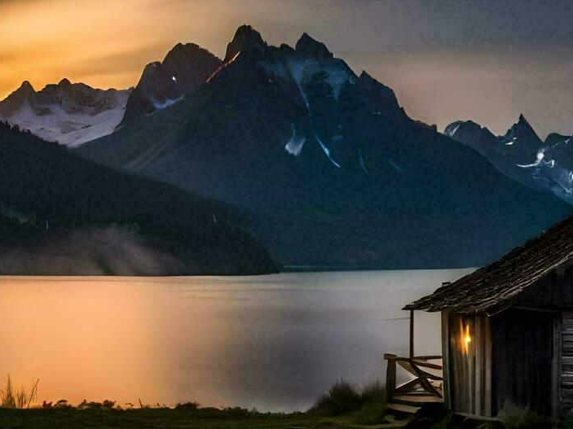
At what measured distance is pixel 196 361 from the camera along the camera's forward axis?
7171 cm

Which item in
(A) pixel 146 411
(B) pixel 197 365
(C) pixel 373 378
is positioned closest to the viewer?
(A) pixel 146 411

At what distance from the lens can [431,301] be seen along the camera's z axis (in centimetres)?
3469

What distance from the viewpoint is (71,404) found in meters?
46.1

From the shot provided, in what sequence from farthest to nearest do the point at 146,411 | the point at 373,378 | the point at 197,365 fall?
the point at 197,365, the point at 373,378, the point at 146,411

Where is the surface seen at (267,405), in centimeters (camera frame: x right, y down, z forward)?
(-66, 699, 4664)

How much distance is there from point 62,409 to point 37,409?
66 centimetres

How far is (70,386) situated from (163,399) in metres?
7.81

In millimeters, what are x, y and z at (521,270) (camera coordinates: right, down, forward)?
(6018, 1452, 32115)

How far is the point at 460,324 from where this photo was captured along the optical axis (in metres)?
32.7

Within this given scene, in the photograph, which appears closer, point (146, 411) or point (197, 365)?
point (146, 411)

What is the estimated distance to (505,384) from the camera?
29863 millimetres

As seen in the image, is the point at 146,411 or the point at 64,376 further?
the point at 64,376

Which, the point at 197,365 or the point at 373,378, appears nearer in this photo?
the point at 373,378

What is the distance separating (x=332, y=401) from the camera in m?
38.9

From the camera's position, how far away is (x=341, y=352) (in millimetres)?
75349

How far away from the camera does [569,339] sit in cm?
2927

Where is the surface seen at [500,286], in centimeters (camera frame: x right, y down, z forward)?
(533, 181, 3119)

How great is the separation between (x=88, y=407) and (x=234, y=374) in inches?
1028

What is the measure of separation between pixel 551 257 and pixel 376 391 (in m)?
9.77

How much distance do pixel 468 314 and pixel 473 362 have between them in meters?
1.29

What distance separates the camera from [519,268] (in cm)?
3273

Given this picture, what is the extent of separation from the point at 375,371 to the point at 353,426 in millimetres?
29505
